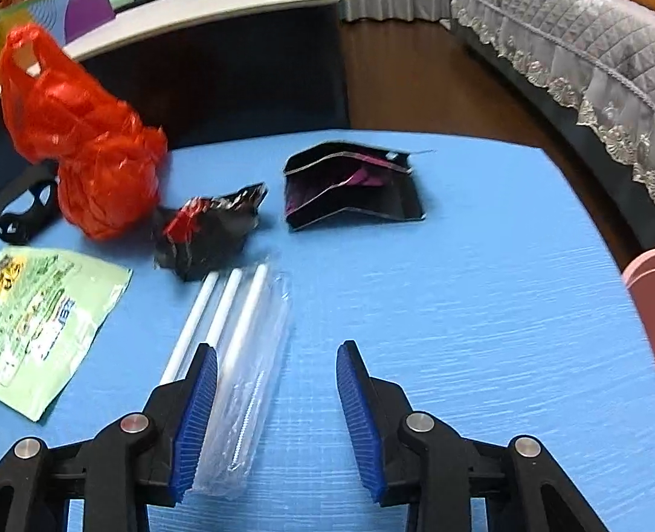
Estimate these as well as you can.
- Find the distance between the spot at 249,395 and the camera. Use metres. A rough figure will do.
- 0.13 m
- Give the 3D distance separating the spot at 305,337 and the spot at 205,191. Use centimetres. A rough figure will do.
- 12 cm
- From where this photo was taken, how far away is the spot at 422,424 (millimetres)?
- 75 mm
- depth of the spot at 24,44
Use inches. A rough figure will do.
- 4 in
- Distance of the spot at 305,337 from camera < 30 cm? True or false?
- true
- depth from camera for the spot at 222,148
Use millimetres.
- 241 mm
